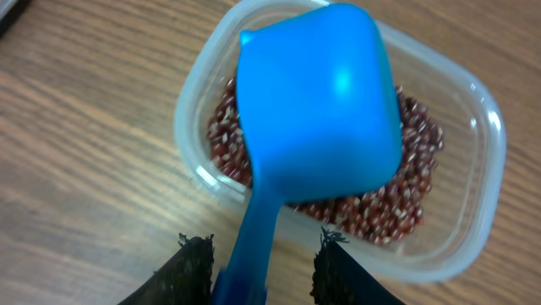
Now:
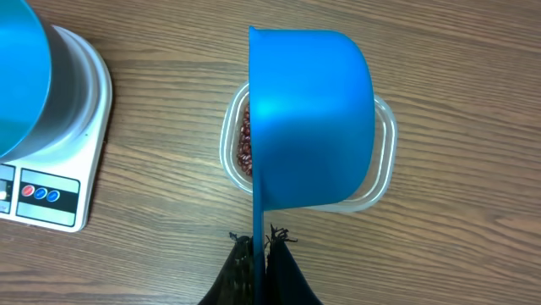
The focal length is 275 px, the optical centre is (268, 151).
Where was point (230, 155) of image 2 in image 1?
[197, 111]
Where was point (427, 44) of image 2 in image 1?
[501, 66]
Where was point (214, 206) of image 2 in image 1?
[140, 217]
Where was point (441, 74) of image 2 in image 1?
[517, 108]
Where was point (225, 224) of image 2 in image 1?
[151, 254]
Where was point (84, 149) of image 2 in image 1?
out of view
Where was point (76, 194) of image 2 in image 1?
out of view
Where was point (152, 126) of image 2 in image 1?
[79, 58]
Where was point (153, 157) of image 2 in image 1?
[61, 106]
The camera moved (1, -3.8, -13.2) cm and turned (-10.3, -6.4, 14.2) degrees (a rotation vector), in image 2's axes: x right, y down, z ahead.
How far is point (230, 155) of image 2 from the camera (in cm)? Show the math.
In image 1: (197, 111)
Lens distortion: small
With the camera's turn undone = (197, 111) rotated by (10.3, 6.4, -14.2) degrees = (213, 76)
Disparity in y = 76 - 155 = -79 px
Pixels from centre = 76 - 151 = -75 px
Depth = (focal length * move down - pixels from centre * move ahead) / disparity = (275 * (-3.8) - (-75) * (-13.2)) / (-79) = (-1045 - 990) / (-79) = -2035 / (-79) = 25.8 cm
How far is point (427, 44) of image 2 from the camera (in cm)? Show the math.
In image 1: (501, 66)
Lens distortion: small
With the camera's turn undone = (501, 66) rotated by (10.3, 6.4, -14.2) degrees = (546, -79)
Disparity in y = -79 - 44 = -123 px
Pixels from centre = -79 - 151 = -230 px
Depth = (focal length * move down - pixels from centre * move ahead) / disparity = (275 * (-3.8) - (-230) * (-13.2)) / (-123) = (-1045 - 3036) / (-123) = -4081 / (-123) = 33.2 cm
